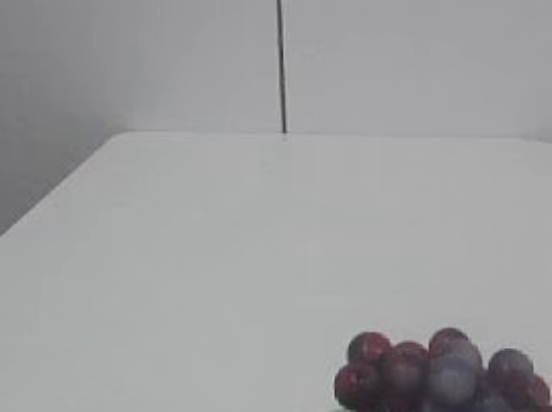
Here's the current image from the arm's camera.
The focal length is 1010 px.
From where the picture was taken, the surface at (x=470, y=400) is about 37.5 centimeters away.
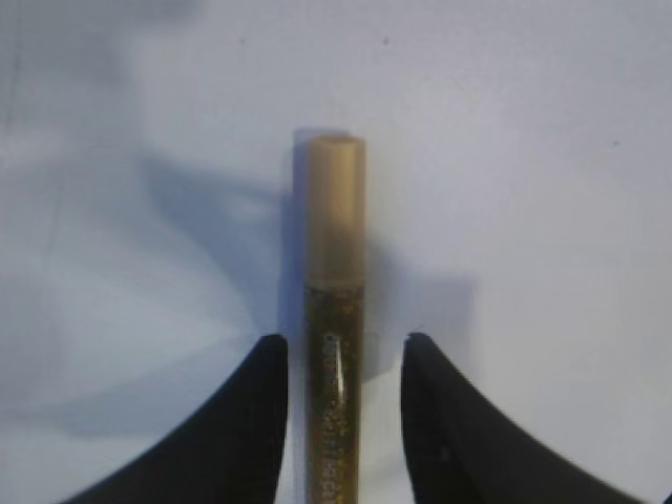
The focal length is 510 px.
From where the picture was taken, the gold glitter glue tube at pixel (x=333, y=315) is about 11.1 centimeters away.
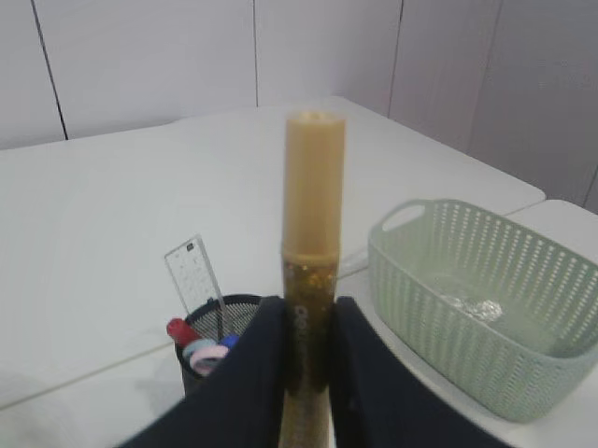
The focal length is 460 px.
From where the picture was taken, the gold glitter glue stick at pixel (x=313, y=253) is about 10.0 centimeters away.
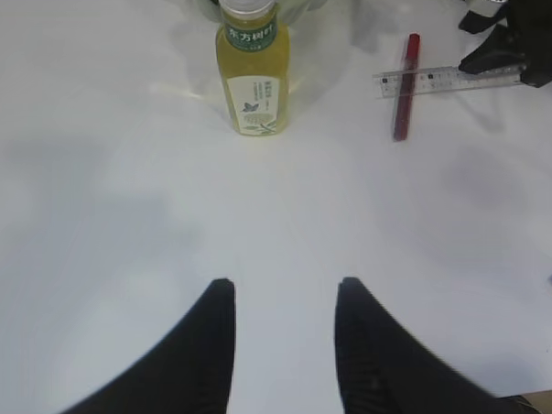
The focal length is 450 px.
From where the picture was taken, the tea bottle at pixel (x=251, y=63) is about 35.5 centimeters away.
